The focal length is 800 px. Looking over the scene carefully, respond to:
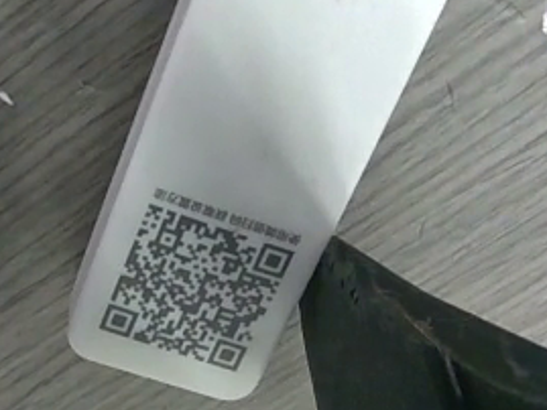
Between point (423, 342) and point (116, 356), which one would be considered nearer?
point (423, 342)

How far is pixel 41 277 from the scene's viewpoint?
15.1 centimetres

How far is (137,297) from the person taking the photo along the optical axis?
0.135 metres

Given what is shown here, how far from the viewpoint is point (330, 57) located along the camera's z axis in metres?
0.121

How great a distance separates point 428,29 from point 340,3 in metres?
0.013

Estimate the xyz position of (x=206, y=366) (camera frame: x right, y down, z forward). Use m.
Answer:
(-0.012, 0.028, 0.143)

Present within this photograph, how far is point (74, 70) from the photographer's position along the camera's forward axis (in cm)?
13.6

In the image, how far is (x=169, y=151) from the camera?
0.409ft

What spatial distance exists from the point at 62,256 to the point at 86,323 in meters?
0.020

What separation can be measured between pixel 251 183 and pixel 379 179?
0.033 m

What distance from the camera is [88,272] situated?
132 mm

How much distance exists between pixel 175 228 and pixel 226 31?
0.033 meters

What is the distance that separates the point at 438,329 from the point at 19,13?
84 millimetres

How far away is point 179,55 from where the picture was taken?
11.8 cm

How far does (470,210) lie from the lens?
157 millimetres

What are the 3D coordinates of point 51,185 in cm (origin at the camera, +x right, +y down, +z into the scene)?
(-4.1, -0.4, 14.4)

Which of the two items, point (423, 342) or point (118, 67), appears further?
point (118, 67)

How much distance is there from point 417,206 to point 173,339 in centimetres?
5.2

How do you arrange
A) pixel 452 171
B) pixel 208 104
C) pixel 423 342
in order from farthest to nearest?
1. pixel 452 171
2. pixel 208 104
3. pixel 423 342

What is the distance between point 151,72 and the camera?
13.8cm

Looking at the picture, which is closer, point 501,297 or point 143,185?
point 143,185

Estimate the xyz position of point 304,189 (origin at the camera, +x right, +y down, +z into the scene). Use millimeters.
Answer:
(4, -3, 130)

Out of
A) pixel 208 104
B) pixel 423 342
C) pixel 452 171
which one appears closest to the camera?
pixel 423 342
